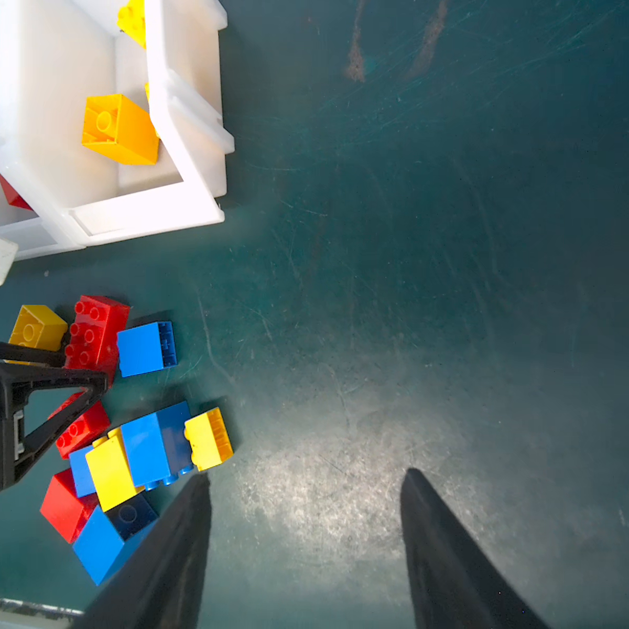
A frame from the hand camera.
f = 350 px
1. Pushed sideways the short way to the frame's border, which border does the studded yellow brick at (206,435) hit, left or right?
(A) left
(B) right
A
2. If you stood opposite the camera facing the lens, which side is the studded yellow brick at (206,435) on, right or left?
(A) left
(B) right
B
